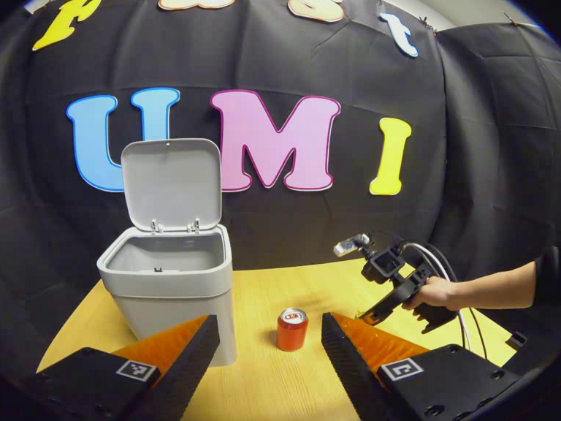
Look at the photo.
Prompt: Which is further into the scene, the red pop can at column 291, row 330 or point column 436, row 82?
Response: point column 436, row 82

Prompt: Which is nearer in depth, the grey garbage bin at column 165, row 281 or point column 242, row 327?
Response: grey garbage bin at column 165, row 281

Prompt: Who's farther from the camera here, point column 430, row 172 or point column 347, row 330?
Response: point column 430, row 172

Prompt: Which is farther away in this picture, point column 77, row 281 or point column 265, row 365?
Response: point column 77, row 281

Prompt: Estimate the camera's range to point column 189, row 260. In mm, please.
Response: 465

